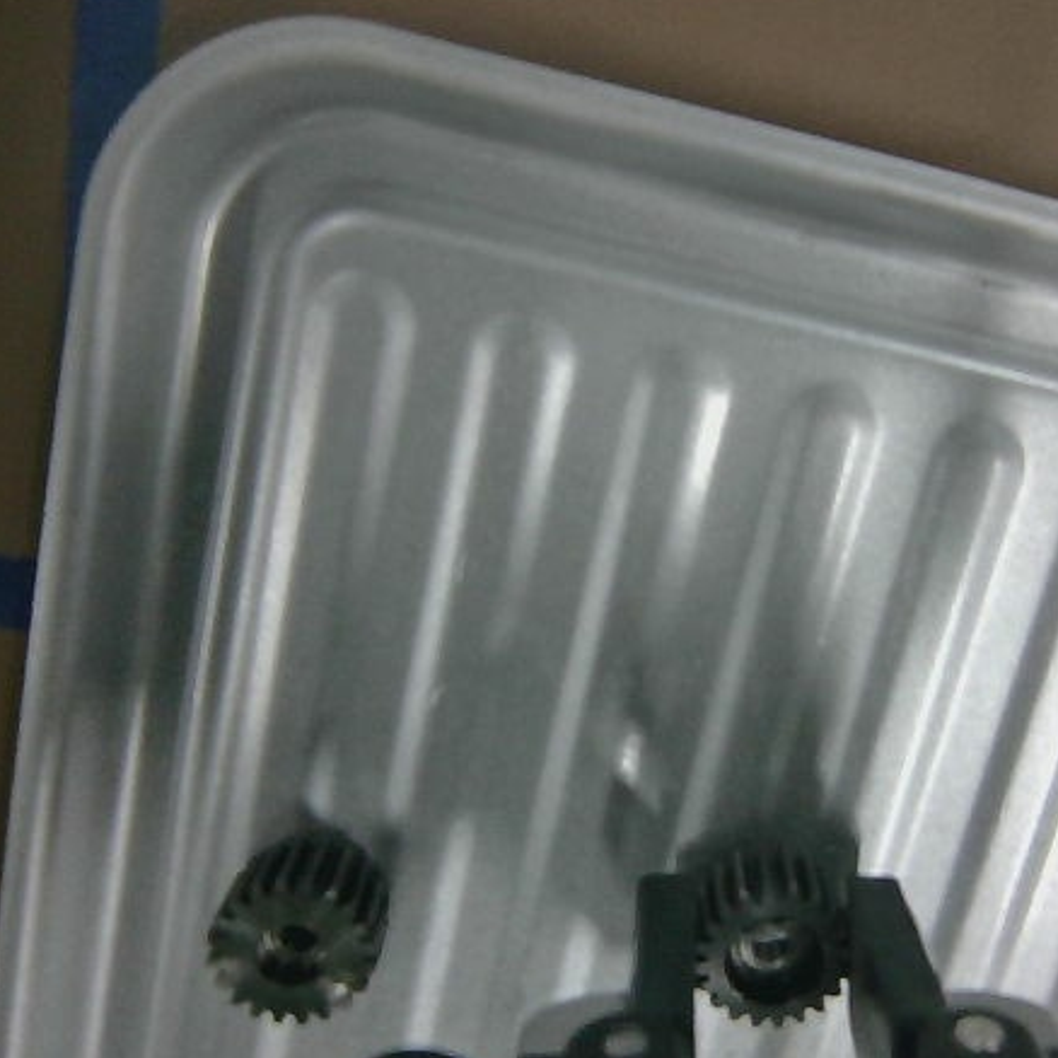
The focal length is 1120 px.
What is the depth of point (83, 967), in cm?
15.6
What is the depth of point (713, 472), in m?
0.147
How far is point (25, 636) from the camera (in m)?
0.150
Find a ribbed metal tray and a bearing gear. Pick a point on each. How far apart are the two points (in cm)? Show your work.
Ribbed metal tray: at (576, 472), depth ≈ 14.7 cm
Bearing gear: at (298, 931), depth ≈ 14.8 cm
Gap across the image ≈ 7.1 cm
Depth gap = 14.8 − 14.7 = 0.1 cm
Distance = √(gap across the image² + depth gap²) = √(7.1² + 0.1²) = 7.1 cm
